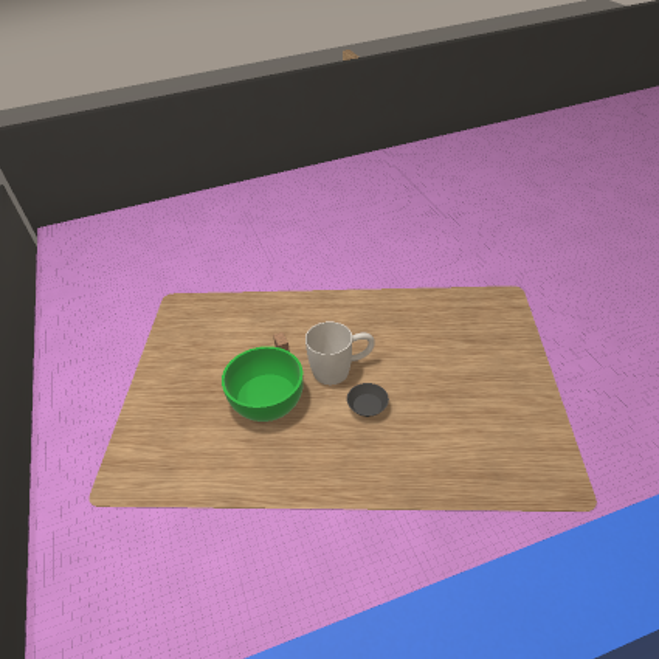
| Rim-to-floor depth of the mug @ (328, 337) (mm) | 71 |
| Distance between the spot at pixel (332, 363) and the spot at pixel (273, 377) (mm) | 109 |
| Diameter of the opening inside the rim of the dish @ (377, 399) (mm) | 59 |
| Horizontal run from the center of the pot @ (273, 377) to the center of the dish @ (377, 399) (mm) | 155 |
